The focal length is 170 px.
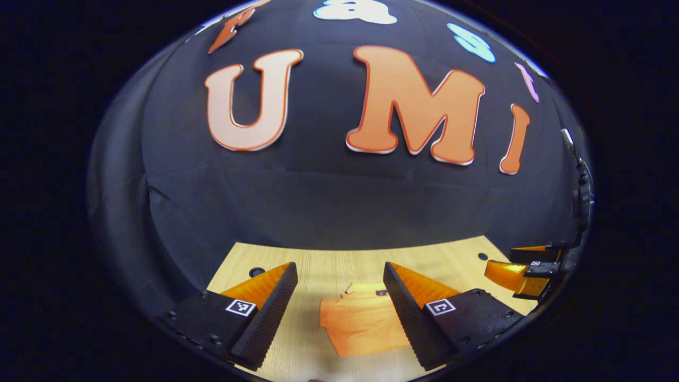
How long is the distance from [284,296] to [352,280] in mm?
402

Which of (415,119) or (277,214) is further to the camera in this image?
(277,214)

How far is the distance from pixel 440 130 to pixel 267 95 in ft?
1.30

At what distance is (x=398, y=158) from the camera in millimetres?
355

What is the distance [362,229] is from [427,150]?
29.6 centimetres

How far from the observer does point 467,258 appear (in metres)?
0.47

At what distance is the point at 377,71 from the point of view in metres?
0.25

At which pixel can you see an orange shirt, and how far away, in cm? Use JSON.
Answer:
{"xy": [361, 323], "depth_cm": 26.1}

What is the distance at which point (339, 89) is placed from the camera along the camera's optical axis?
0.917 ft

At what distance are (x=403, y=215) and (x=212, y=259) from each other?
28.18 inches

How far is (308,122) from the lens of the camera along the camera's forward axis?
12.59 inches

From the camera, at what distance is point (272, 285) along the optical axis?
0.10 meters

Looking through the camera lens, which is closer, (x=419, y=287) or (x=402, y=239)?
(x=419, y=287)

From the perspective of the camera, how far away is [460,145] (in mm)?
323

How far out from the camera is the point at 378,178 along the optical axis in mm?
382

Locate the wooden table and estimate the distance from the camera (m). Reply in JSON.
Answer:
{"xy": [328, 265], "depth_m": 0.495}

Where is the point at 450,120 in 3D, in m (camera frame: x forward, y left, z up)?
(0.290, -0.253, 0.193)

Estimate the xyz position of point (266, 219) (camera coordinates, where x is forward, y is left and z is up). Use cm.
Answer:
(45.0, 21.1, -8.0)

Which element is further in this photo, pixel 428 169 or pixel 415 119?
pixel 428 169
